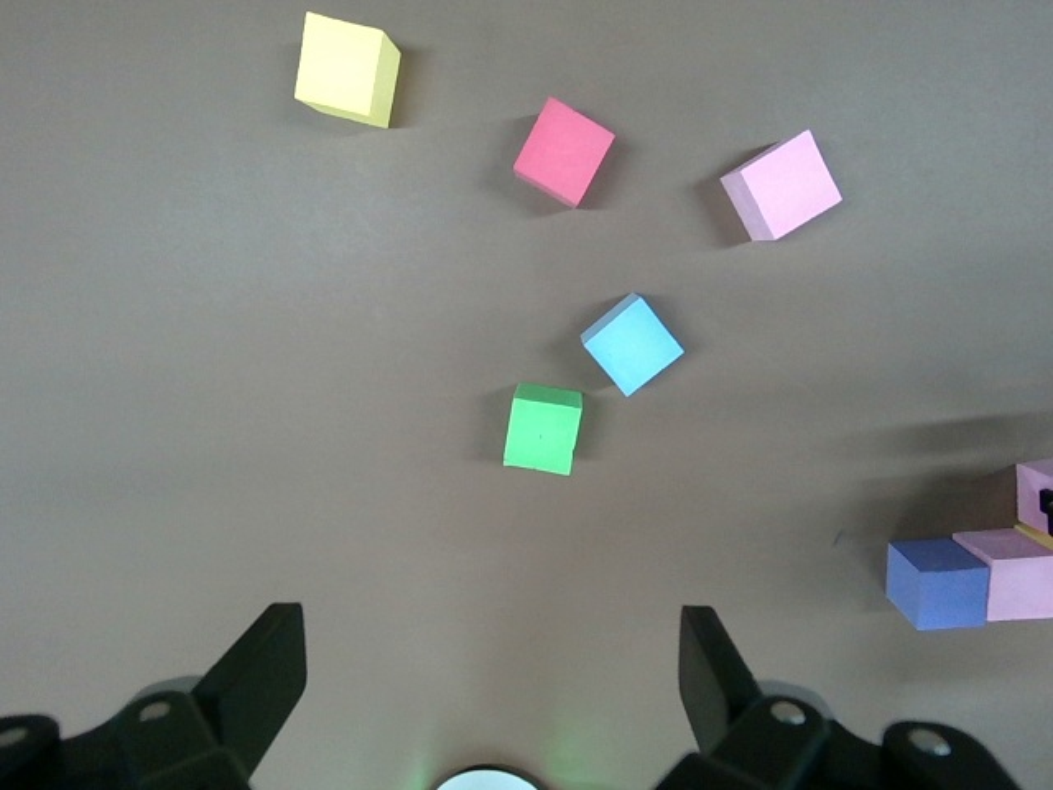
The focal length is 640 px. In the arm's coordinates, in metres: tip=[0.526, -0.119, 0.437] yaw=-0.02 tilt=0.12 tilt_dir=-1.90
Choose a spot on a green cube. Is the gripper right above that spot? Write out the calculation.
Green cube: pixel (547, 412)
Where the gripper would land: (538, 371)
Gap right in the picture ~ 0.009 m
Gap up in the picture ~ -0.025 m
Picture right, in the arm's axes = (cos(yaw), sin(yaw)) = (cos(-0.02), sin(-0.02)) = (1.000, -0.020)
Picture up, in the arm's axes = (-sin(yaw), cos(yaw)) = (0.020, 1.000)
Move = gap right * picture right + gap up * picture up = 0.009 * (1.000, -0.020) + (-0.025) * (0.020, 1.000) = (0.008, -0.025) m
Goal = tip + move = (0.526, -0.119) + (0.008, -0.025) = (0.534, -0.144) m
Length of the move = sqrt(0.008**2 + (-0.025)**2) = 0.026 m
Lined up (within 0.02 m)? 0.026 >= 0.02, so no
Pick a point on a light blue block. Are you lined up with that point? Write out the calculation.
Light blue block: pixel (630, 344)
Where the gripper would land: (538, 371)
Gap right in the picture ~ 0.079 m
Gap up in the picture ~ 0.033 m
Picture right, in the arm's axes = (cos(yaw), sin(yaw)) = (cos(-0.02), sin(-0.02)) = (1.000, -0.020)
Picture up, in the arm's axes = (-sin(yaw), cos(yaw)) = (0.020, 1.000)
Move = gap right * picture right + gap up * picture up = 0.079 * (1.000, -0.020) + 0.033 * (0.020, 1.000) = (0.080, 0.031) m
Goal = tip + move = (0.526, -0.119) + (0.080, 0.031) = (0.606, -0.088) m
Length of the move = sqrt(0.080**2 + 0.031**2) = 0.086 m
Lined up (within 0.02 m)? 0.086 >= 0.02, so no
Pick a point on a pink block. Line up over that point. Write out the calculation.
Pink block: pixel (565, 148)
Where the gripper would land: (538, 371)
Gap right in the picture ~ 0.025 m
Gap up in the picture ~ 0.187 m
Picture right, in the arm's axes = (cos(yaw), sin(yaw)) = (cos(-0.02), sin(-0.02)) = (1.000, -0.020)
Picture up, in the arm's axes = (-sin(yaw), cos(yaw)) = (0.020, 1.000)
Move = gap right * picture right + gap up * picture up = 0.025 * (1.000, -0.020) + 0.187 * (0.020, 1.000) = (0.029, 0.186) m
Goal = tip + move = (0.526, -0.119) + (0.029, 0.186) = (0.555, 0.067) m
Length of the move = sqrt(0.029**2 + 0.186**2) = 0.188 m
Lined up before the move (within 0.02 m)? 0.188 >= 0.02, so no
